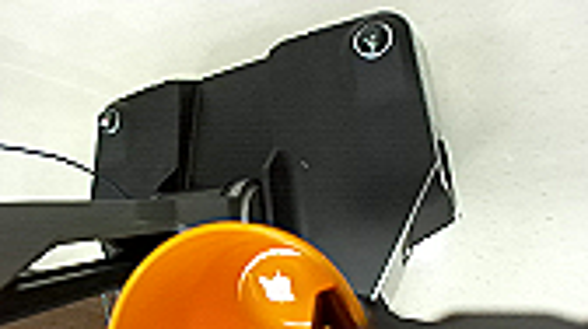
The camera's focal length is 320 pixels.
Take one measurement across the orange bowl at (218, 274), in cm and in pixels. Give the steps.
Actual size ≈ 8.8 cm
Edges: (131, 274), (341, 274)
Size in pixels = 341 - 131 = 210 px
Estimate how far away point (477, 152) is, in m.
0.638
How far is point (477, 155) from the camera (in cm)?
63.9
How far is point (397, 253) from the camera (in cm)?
39.8
